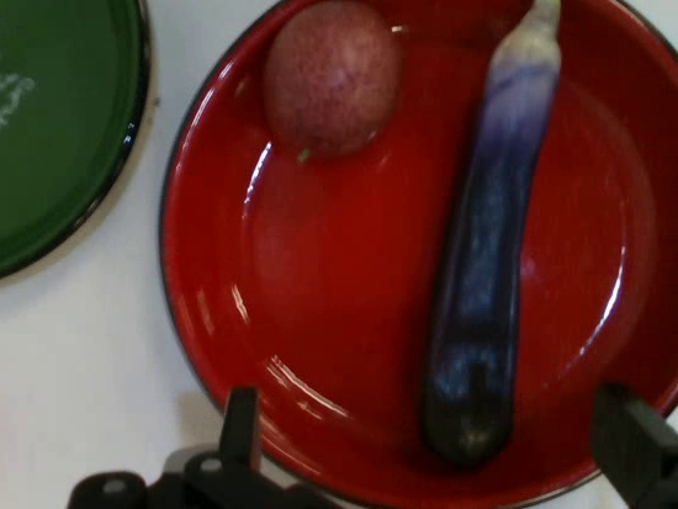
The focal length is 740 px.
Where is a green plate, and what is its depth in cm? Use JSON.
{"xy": [1, 164], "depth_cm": 39.1}
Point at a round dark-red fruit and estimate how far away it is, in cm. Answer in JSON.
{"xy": [333, 72], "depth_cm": 31.0}
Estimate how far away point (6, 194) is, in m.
0.39
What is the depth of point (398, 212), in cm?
35.9
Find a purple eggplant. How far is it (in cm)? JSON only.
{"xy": [493, 263], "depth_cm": 32.2}
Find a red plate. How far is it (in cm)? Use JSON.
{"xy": [199, 289], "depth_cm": 35.1}
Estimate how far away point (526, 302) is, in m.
0.35
